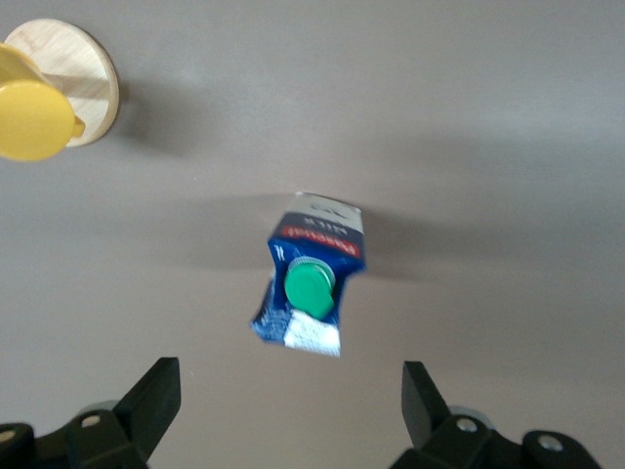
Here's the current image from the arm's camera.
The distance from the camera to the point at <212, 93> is 41.2 cm.
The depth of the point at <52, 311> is 50.5 cm.
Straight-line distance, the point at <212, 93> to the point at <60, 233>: 26.5 cm.
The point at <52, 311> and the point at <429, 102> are 54.4 cm apart.
